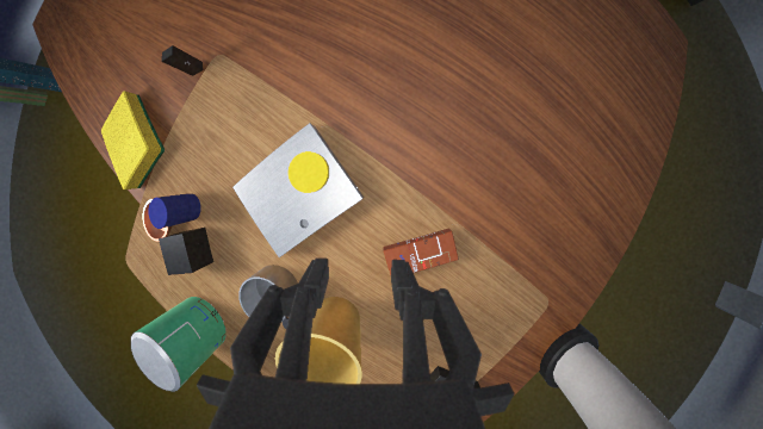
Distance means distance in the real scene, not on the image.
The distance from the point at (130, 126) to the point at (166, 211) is 5.8 inches.
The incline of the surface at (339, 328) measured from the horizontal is 83°.
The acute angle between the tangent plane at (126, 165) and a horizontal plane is 0°.
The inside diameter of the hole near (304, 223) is 0.3 inches.
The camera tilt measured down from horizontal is 82°.
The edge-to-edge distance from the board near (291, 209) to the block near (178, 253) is 2.8 inches.
